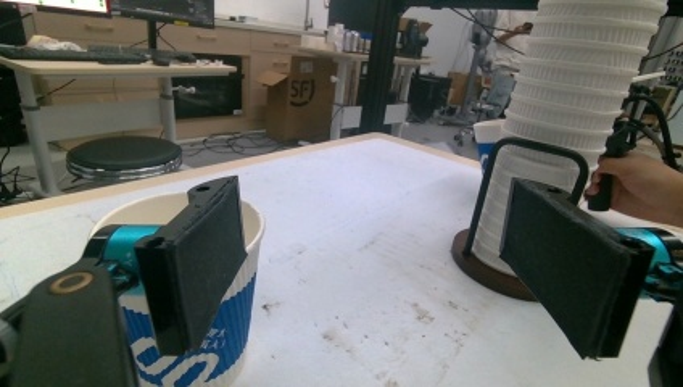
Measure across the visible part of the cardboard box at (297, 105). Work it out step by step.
Physical size ≈ 59.6 cm
Opposite edges: (297, 57), (297, 139)
Apparent size = 139 − 57 = 82 px
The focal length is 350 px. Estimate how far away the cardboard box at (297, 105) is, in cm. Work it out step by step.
Distance = focal length × physical size ÷ apparent size = 350 × 59.6 ÷ 82 = 254.4 cm
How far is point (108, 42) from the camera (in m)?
2.030
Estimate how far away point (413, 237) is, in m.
0.370
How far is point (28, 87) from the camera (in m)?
1.348
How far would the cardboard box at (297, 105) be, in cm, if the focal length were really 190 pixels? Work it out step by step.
Distance = focal length × physical size ÷ apparent size = 190 × 59.6 ÷ 82 = 138.1 cm
